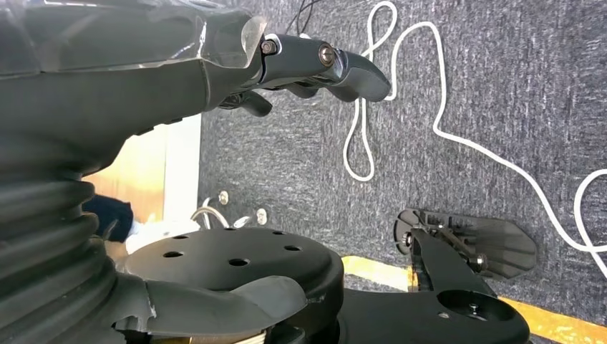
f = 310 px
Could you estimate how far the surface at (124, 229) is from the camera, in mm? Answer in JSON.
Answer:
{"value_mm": 735}
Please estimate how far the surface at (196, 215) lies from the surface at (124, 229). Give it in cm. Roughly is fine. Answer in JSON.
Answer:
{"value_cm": 18}
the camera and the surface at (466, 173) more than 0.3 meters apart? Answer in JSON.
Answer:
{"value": true}
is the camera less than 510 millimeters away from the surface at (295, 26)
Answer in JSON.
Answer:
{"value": false}
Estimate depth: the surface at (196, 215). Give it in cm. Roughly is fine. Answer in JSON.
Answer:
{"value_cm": 86}
